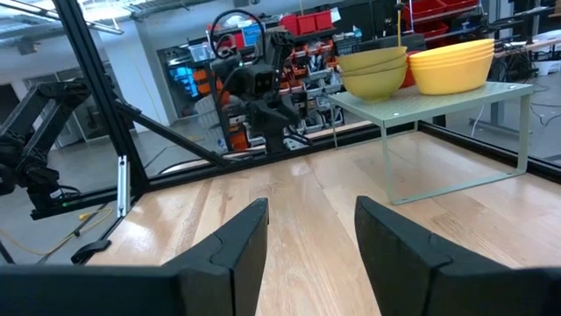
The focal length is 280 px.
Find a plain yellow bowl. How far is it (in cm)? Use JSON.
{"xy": [372, 87], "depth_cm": 47.9}
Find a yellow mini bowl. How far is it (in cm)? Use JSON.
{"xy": [460, 49], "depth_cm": 38.7}
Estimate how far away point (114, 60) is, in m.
4.621
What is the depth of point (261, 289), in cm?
33.2
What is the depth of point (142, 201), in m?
0.677
